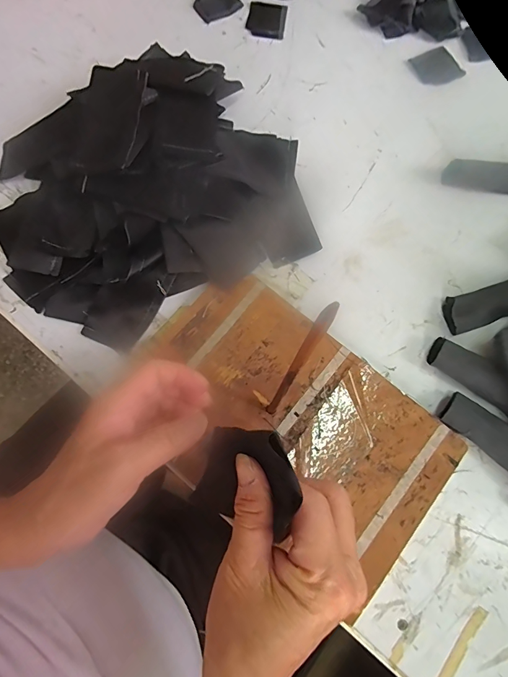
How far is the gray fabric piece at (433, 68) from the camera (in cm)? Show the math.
Edges: (416, 76), (455, 59)
Real span ≈ 5.2 cm
Apparent span = sqrt((455 - 416)^2 + (76 - 59)^2) = 43 px
Focal length ≈ 370 px
Distance = focal length * real span / apparent span = 370 * 5.2 / 43 = 44.7 cm
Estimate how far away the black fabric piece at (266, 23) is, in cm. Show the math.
Edges: (247, 18), (285, 24)
Real span ≈ 4.8 cm
Apparent span = sqrt((285 - 247)^2 + (24 - 18)^2) = 38 px
Distance = focal length * real span / apparent span = 370 * 4.8 / 38 = 46.7 cm
